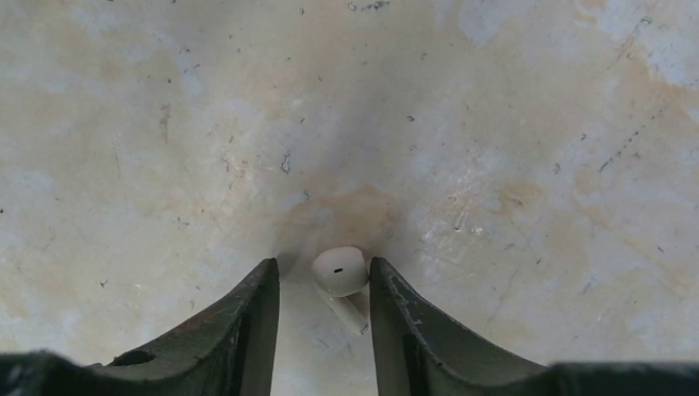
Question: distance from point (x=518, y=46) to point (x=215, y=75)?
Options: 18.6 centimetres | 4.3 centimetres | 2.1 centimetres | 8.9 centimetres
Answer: 8.9 centimetres

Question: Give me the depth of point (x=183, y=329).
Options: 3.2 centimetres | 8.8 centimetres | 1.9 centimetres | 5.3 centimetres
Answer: 8.8 centimetres

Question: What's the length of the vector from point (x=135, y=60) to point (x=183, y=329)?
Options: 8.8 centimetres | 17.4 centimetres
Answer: 8.8 centimetres

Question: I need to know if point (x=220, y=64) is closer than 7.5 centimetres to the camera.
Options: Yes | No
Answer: No

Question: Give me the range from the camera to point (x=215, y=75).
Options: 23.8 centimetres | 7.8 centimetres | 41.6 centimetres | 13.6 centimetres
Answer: 13.6 centimetres

